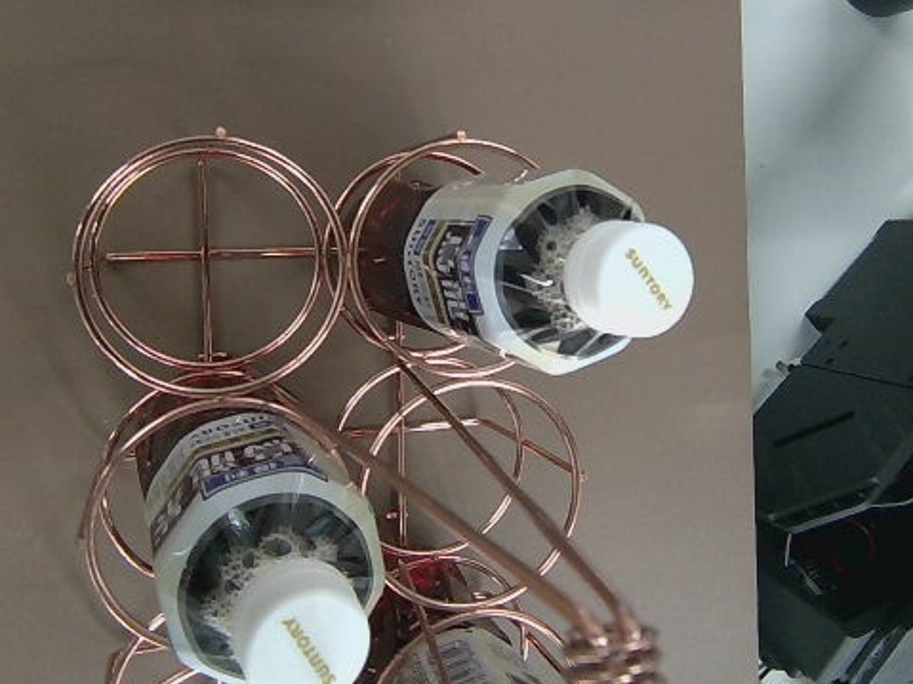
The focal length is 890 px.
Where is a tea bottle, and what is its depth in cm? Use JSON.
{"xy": [525, 269], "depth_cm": 25.4}
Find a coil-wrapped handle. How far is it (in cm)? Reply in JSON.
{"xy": [610, 669], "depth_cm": 19.9}
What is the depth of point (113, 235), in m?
0.387
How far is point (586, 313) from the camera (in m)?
0.235
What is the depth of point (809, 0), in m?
0.623
